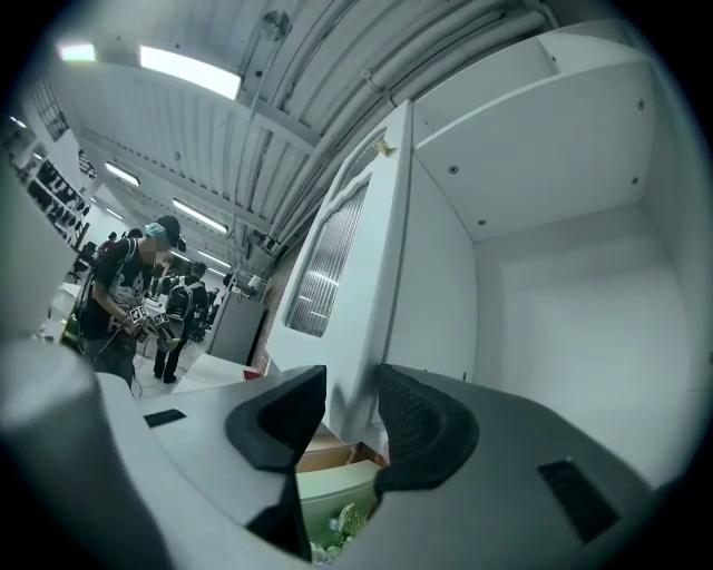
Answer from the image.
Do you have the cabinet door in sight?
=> yep
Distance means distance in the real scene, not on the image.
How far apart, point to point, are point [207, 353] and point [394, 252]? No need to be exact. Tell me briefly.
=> Close to 2.46 m.
